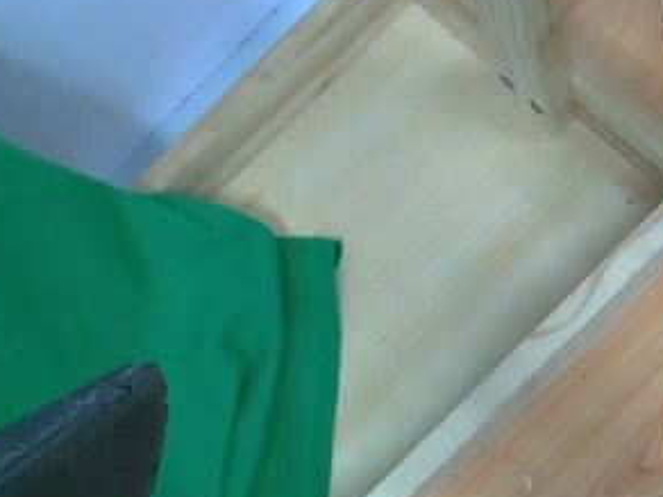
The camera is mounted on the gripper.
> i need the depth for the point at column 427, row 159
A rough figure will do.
513 mm.
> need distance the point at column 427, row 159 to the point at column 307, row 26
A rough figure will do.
101 mm.
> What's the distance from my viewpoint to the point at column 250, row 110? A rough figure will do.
516 mm.
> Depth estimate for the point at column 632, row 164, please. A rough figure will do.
468 mm.
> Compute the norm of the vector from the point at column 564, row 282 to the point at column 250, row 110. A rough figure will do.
202 mm.
